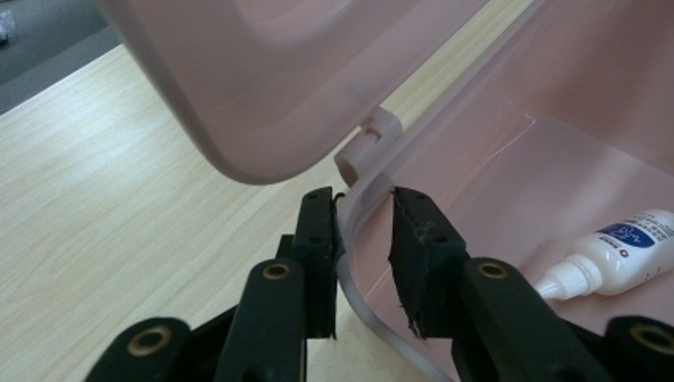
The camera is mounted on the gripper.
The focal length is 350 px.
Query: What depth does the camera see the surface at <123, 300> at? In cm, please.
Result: 20.5
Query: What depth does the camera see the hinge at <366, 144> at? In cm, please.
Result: 7.6
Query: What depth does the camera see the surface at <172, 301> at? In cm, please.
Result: 20.3
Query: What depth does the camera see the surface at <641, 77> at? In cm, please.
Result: 19.4
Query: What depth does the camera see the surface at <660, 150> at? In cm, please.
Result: 21.4
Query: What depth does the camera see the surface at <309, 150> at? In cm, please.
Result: 7.1
